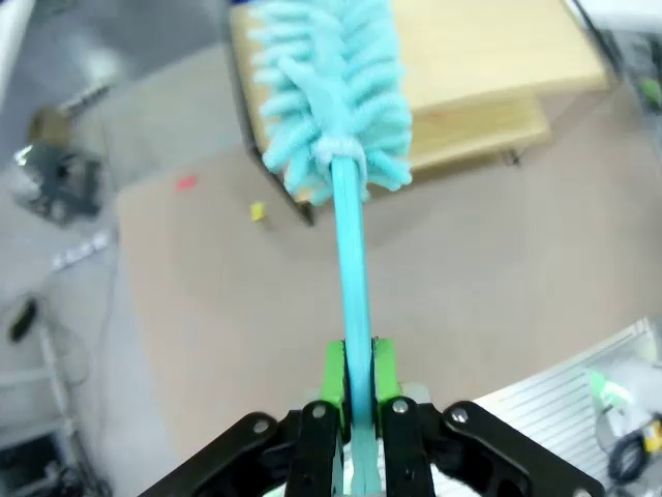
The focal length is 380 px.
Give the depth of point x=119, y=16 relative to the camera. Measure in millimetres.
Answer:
1868 millimetres.
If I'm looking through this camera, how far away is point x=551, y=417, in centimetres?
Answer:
73.2 centimetres.
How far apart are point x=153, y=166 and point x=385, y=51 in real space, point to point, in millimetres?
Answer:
1863 millimetres.
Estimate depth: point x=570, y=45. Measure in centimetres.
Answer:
31.8 centimetres.
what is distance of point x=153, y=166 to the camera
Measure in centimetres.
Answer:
171.2 centimetres.
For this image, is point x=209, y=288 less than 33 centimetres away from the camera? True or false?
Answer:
False.
